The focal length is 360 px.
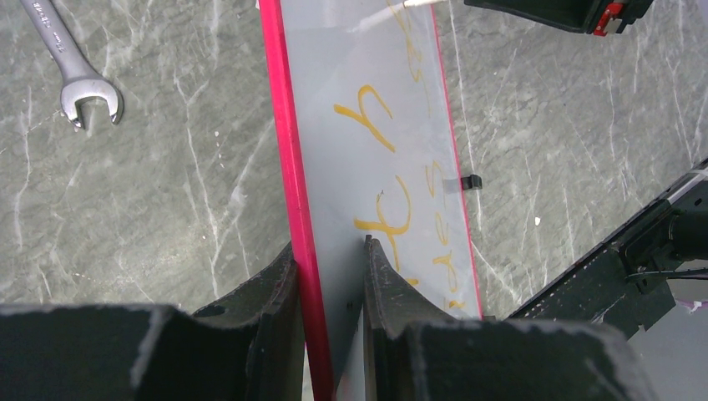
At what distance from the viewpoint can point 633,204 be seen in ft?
1.555

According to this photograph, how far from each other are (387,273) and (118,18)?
350 mm

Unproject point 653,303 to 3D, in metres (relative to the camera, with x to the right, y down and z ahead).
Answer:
(0.395, 0.132, 0.468)

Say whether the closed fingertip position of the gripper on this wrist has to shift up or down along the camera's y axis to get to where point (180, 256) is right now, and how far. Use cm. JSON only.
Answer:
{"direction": "down", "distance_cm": 2.9}

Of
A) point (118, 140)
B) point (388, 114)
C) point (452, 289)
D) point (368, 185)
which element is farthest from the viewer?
point (118, 140)

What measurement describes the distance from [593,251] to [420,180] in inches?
13.61

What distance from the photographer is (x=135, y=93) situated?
1.026ft

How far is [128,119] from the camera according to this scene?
310 millimetres

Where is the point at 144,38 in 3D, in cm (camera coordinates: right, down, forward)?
(-18.5, -14.7, 31.7)

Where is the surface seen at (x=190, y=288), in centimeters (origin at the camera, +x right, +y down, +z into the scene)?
(-14.3, 7.6, 31.7)

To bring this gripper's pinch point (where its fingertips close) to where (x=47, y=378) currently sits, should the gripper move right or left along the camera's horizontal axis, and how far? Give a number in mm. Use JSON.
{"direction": "left", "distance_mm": 20}

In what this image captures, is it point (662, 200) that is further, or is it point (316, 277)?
point (662, 200)

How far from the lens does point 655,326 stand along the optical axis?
468 millimetres

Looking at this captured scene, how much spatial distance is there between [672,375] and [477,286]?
32.6 cm

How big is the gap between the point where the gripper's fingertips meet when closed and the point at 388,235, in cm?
3.1

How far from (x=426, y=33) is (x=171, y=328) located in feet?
1.101

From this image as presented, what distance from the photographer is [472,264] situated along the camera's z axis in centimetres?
37.6

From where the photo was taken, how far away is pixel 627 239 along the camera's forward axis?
1.515 feet

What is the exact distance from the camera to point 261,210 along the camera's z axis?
338 millimetres

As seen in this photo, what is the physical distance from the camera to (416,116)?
0.247 m

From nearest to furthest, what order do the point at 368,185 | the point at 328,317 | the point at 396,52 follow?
the point at 328,317
the point at 368,185
the point at 396,52

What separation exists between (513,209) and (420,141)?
0.748 feet

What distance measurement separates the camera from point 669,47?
51.0 cm

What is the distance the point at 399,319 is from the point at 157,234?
0.982 feet

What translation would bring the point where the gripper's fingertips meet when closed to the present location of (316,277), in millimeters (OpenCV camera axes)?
(-5, 5, -42)

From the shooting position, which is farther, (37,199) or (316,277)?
(37,199)

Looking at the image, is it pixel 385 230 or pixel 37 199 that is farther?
pixel 37 199
